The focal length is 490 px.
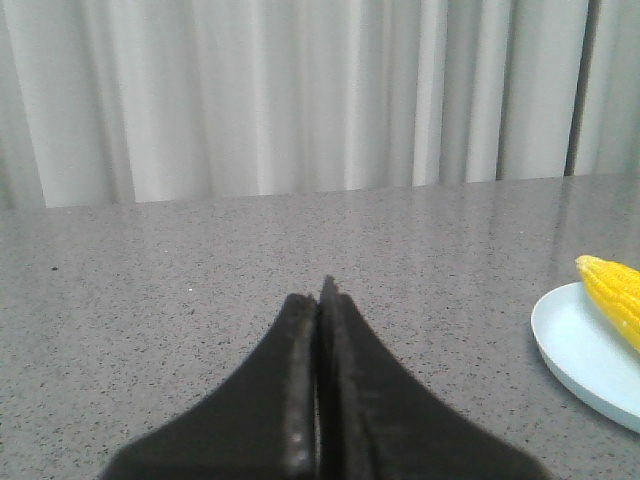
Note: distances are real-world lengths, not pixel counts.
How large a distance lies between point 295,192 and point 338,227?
0.165 m

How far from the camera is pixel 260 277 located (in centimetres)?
49.6

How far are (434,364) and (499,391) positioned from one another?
47 millimetres

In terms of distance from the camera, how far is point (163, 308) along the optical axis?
44.6 cm

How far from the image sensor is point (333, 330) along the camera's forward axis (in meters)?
0.099

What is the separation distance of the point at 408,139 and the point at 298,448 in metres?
0.719

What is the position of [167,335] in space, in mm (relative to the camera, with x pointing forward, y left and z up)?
(406, 126, -97)

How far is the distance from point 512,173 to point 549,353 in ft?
1.655

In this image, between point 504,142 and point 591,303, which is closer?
point 591,303

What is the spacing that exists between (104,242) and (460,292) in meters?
0.414

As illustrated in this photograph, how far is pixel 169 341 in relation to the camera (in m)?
0.398

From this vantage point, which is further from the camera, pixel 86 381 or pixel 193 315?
pixel 193 315

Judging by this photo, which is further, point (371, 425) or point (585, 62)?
point (585, 62)

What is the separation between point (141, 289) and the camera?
0.481 metres

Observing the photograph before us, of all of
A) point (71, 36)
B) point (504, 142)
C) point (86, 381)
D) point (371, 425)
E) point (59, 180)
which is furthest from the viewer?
point (504, 142)

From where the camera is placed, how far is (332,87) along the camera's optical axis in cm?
70.8

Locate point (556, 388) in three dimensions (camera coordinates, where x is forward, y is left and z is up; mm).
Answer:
(334, -159, -115)

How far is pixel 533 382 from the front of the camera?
341mm

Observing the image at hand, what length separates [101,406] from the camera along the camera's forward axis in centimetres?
33.2

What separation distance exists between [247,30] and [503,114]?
404mm

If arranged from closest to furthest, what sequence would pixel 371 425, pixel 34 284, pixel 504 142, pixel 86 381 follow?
pixel 371 425 < pixel 86 381 < pixel 34 284 < pixel 504 142

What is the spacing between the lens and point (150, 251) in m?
0.564

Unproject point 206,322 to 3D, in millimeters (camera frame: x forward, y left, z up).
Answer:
(421, 98, -90)
